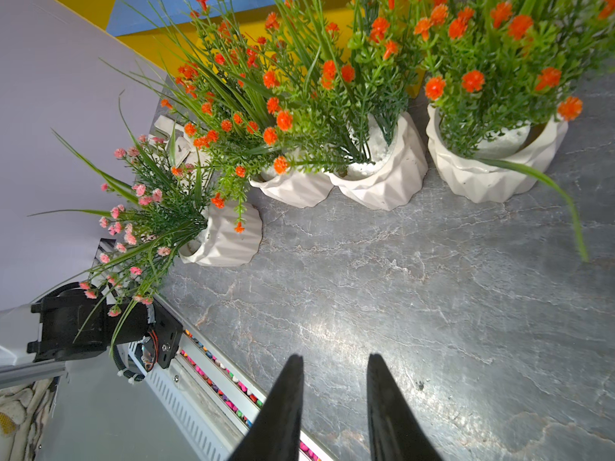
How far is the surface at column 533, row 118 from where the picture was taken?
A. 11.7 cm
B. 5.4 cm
A.
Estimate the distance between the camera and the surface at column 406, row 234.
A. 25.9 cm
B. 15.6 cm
A.
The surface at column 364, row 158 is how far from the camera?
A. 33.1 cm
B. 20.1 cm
B.
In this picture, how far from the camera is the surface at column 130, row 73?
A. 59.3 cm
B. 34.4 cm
A.
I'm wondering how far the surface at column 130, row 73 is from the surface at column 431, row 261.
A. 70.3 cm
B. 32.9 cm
A.
